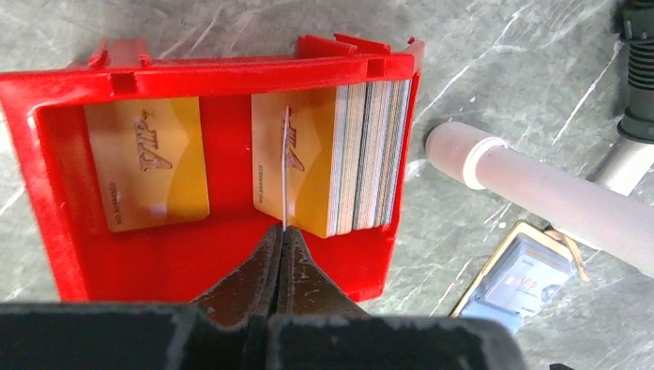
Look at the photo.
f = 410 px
depth check: the single thin card located at (284, 167) vs the red bin located at (189, 72), which is farther Answer: single thin card
depth check: pixel (512, 268) vs pixel (32, 88), which is farther Answer: pixel (512, 268)
depth check: pixel (296, 261) vs pixel (402, 108), which is farther Answer: pixel (402, 108)
depth check: pixel (239, 54) vs pixel (537, 334), which is farther Answer: pixel (537, 334)
What's the spatial distance between the red bin located at (189, 72) and the single thin card located at (284, 167)? Use metres. Answer: 0.093
Given 0.16 m, is pixel (171, 111) nearer the camera than that? Answer: no
Find the real distance, not the image one, between pixel (512, 268) and pixel (32, 88). Use metres. Answer: 0.363
